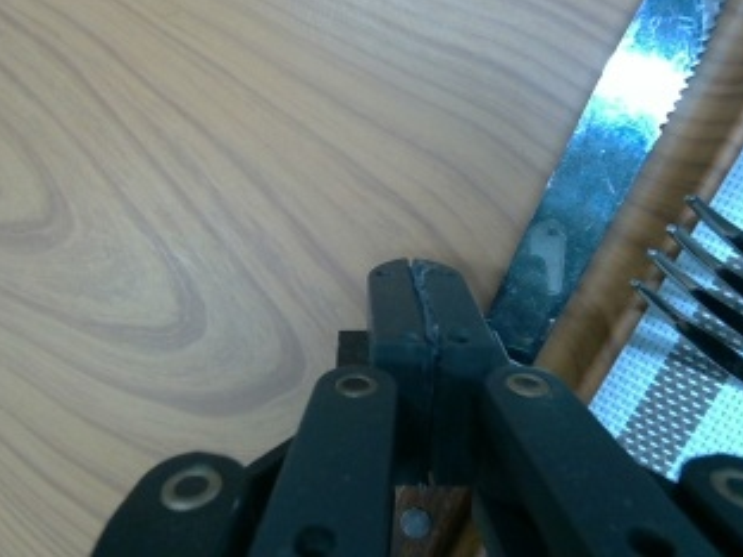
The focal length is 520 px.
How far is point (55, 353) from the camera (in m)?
0.13
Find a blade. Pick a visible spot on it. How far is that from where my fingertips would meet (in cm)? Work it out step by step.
Where the fingertips would meet: pixel (406, 300), depth ~ 11.2 cm
Blade: pixel (656, 58), depth ~ 10.0 cm
Forward = object depth - fingertip depth = 10.0 - 11.2 = -1.2 cm
Right of the fingertips ~ 4.8 cm
Down from the fingertips ~ -4.8 cm
Total distance = sqrt(forward**2 + right**2 + down**2) = sqrt((-1.2)**2 + 4.8**2 + (-4.8)**2) = 6.9 cm
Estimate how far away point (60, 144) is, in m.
0.13
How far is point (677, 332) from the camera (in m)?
0.10
